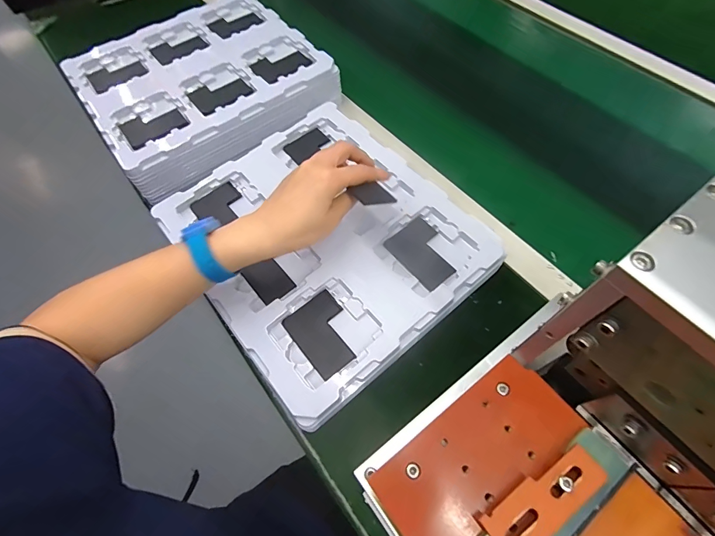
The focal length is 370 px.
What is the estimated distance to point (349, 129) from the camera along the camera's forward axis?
0.490 metres

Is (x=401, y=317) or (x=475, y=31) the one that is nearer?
(x=401, y=317)

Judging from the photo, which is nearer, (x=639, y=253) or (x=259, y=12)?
(x=639, y=253)

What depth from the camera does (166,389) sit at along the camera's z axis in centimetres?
53.1

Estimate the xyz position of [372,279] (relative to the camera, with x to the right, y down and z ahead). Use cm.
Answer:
(1.6, 1.2, 39.5)

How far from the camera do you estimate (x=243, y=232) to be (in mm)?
325

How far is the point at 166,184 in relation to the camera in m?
0.485

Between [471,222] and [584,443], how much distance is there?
0.242m

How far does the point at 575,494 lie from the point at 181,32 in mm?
750

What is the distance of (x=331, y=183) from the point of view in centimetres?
33.2

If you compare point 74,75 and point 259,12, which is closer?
point 74,75

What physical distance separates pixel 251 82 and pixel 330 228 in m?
0.311

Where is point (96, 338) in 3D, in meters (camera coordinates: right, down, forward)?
(-0.221, 0.060, 0.314)

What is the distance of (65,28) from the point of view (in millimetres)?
763

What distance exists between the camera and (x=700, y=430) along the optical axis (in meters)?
0.180

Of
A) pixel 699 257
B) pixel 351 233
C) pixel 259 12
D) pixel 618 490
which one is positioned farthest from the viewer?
pixel 259 12

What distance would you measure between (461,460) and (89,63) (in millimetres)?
711

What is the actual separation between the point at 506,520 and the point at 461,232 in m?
0.272

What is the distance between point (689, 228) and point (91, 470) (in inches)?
14.02

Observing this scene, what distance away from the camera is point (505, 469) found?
244mm

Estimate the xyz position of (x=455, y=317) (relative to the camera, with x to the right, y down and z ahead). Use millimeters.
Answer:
(108, 54, 409)

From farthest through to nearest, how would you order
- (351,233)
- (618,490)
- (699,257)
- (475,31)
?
(475,31)
(351,233)
(618,490)
(699,257)

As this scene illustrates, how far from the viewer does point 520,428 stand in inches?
10.02
